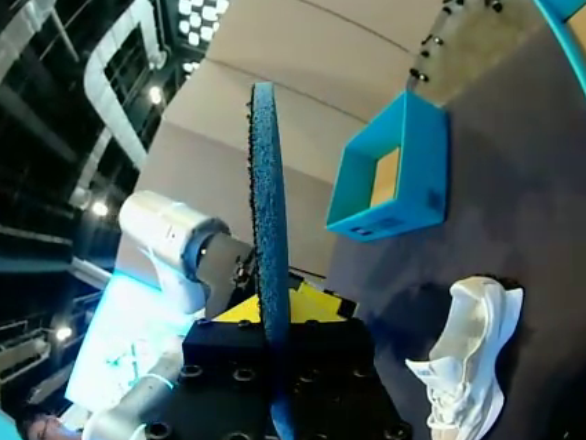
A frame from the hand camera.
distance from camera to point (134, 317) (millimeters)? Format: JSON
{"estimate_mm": 1652}

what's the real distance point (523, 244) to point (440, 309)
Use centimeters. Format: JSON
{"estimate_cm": 20.9}

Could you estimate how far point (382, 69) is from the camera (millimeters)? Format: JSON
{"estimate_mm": 2300}

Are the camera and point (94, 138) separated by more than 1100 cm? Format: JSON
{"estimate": false}

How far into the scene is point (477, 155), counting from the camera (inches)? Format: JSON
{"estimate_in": 20.3}

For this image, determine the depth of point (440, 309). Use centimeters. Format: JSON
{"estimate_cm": 50.1}

